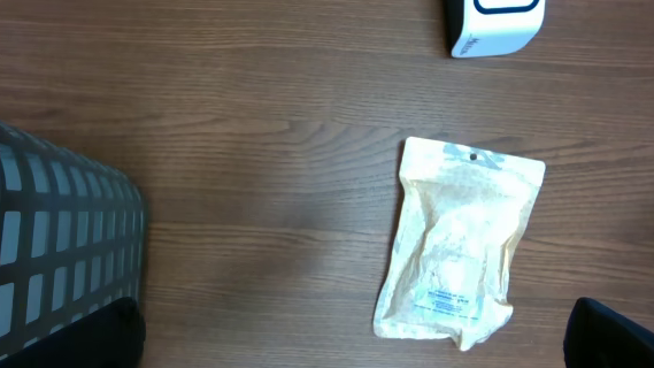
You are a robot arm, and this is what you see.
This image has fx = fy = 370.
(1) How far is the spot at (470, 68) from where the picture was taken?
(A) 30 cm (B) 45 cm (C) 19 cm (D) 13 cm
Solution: B
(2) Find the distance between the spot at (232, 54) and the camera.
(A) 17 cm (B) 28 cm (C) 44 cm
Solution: C
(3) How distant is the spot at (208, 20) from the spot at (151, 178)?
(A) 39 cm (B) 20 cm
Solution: B
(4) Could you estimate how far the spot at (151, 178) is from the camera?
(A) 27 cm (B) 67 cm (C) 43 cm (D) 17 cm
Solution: C
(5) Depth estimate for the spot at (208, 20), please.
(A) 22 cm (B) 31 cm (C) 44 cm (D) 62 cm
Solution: C
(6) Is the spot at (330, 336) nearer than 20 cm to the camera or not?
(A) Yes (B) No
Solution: B
